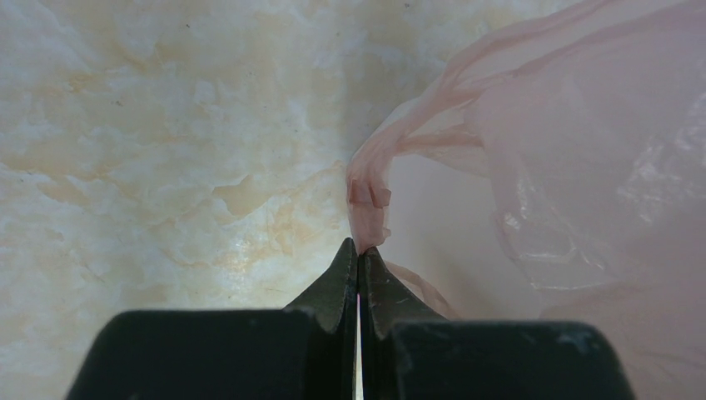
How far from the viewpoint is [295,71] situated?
271 millimetres

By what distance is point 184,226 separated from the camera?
266 millimetres

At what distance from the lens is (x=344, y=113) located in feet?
0.95

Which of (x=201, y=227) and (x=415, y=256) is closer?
(x=201, y=227)

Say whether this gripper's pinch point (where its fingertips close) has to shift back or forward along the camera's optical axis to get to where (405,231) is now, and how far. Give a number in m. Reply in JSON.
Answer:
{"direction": "forward", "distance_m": 0.149}

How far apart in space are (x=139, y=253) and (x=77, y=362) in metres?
0.09

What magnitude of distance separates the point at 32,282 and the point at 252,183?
159mm

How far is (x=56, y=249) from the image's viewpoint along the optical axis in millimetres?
241

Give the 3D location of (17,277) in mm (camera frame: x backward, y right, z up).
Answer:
(-237, -227, -52)

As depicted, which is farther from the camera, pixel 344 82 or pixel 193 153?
pixel 344 82

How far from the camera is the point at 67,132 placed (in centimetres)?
23.0

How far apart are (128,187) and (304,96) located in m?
0.14

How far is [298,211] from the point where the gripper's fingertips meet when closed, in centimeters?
15.3

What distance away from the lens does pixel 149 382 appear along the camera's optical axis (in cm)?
3.1

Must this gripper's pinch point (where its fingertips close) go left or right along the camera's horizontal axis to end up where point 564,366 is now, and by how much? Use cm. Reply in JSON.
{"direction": "right", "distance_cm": 1.8}

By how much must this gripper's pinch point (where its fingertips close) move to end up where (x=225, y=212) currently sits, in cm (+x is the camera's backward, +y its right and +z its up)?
(-12.5, -10.2, 1.0)

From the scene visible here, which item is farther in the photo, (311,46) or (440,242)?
(440,242)

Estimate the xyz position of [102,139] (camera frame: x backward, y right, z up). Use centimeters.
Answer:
(-23.7, -17.1, 4.0)

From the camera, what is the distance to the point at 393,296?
91 millimetres

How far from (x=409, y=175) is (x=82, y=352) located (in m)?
0.28

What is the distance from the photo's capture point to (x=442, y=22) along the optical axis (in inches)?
11.89

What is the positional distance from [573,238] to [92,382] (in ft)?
1.12

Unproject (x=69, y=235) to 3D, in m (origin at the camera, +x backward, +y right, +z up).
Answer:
(-0.242, -0.197, -0.024)

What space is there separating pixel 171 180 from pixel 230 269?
0.266ft

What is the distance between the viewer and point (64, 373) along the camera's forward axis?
25.8cm
